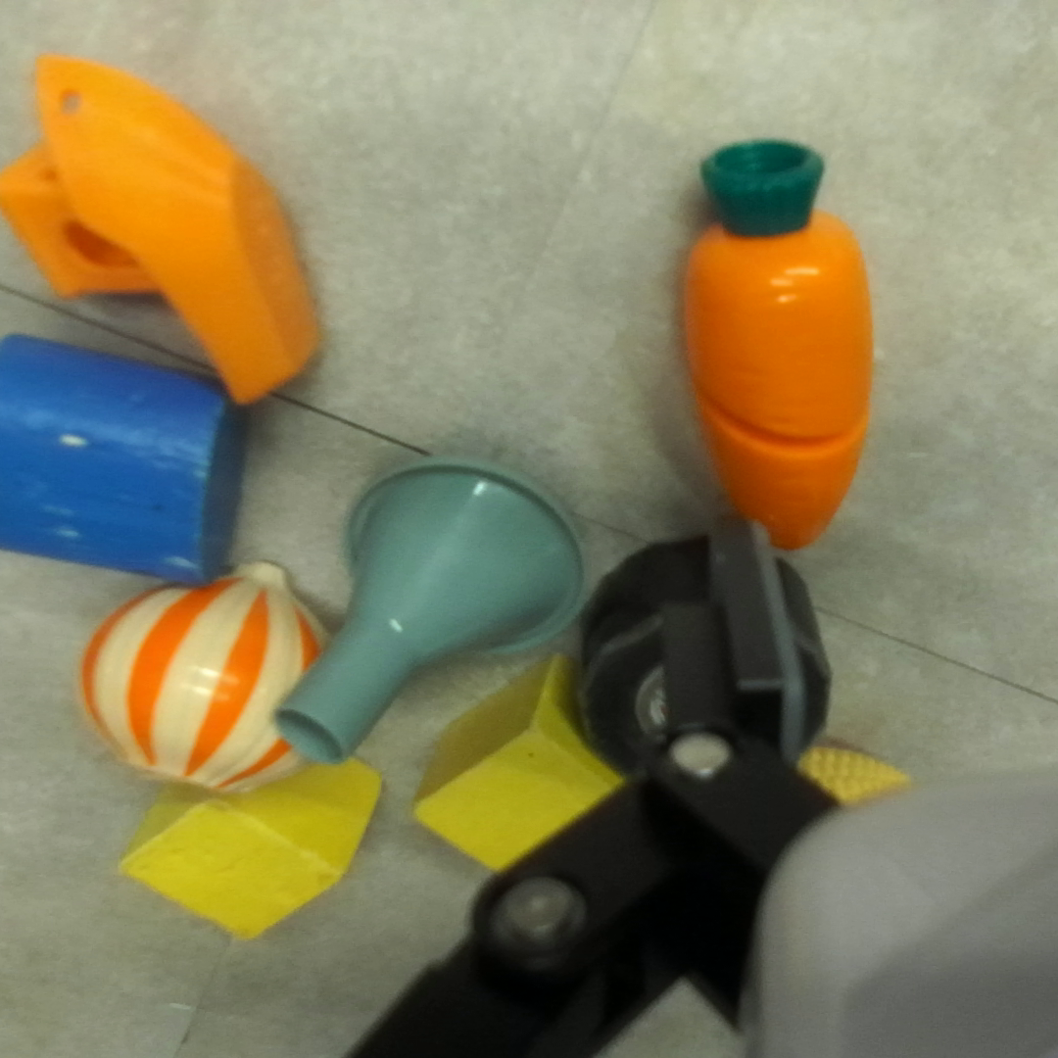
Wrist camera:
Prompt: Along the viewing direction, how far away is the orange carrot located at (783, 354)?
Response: 18.3 centimeters

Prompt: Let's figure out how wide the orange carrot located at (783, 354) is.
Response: 3.3 centimeters

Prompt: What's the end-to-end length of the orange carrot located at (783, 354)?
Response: 7.8 centimeters

